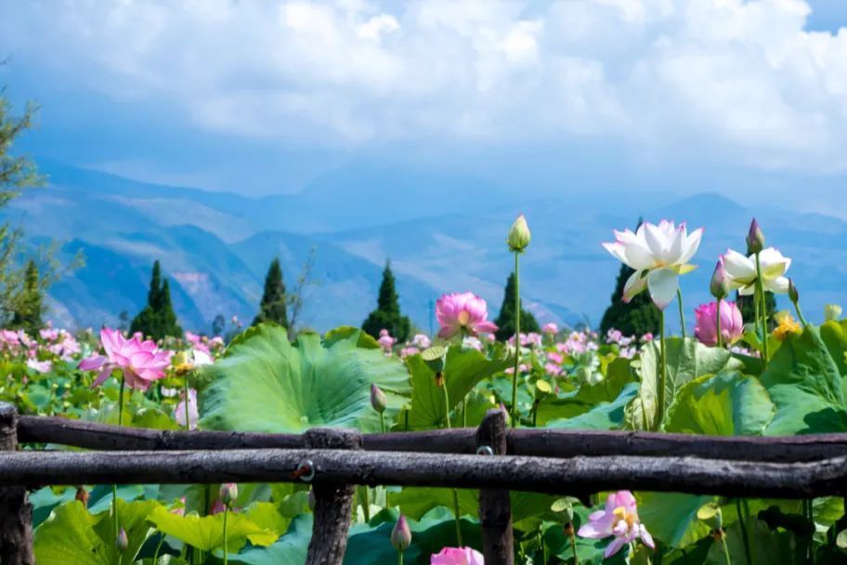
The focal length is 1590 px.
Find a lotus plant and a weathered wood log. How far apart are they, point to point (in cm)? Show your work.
Lotus plant: at (657, 276), depth ≈ 321.6 cm
Weathered wood log: at (516, 444), depth ≈ 311.3 cm
Gap across the image ≈ 43.7 cm
Depth gap = 321.6 − 311.3 = 10.3 cm
Straight-line distance = √(gap across the image² + depth gap²) = √(43.7² + 10.3²) = 44.9 cm
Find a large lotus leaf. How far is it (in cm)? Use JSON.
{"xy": [299, 385], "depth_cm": 382.4}
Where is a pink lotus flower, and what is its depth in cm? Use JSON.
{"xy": [127, 361], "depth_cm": 377.2}
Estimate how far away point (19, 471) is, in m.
3.32
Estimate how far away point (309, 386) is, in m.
3.82
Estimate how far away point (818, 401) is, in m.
3.16
